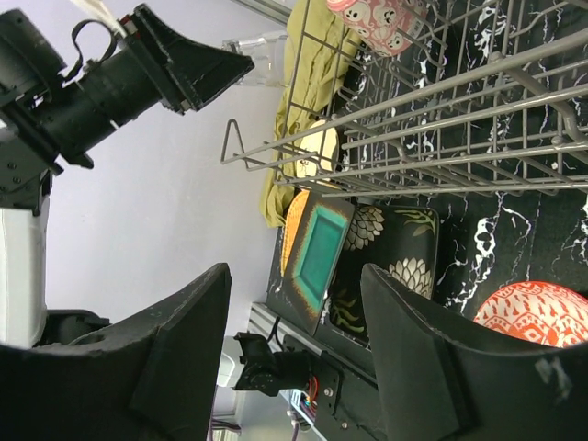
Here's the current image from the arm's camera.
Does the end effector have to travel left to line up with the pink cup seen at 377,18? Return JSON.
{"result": false}
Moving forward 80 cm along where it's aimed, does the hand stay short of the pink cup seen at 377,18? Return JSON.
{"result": false}
